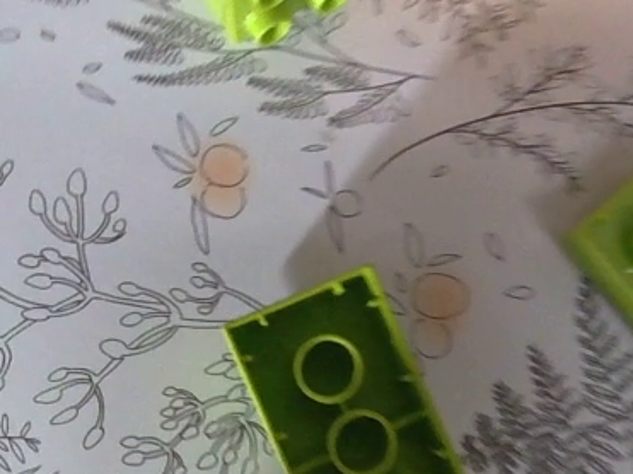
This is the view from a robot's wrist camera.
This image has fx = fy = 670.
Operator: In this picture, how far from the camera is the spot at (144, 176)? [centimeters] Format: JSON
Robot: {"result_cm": 15}
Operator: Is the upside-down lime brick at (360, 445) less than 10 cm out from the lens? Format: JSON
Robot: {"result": false}
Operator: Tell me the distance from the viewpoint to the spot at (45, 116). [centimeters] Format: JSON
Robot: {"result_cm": 16}
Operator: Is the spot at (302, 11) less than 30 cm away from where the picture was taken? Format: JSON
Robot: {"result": true}
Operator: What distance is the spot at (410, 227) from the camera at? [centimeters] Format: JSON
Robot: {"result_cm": 16}
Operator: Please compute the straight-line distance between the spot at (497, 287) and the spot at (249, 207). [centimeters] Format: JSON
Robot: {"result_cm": 6}
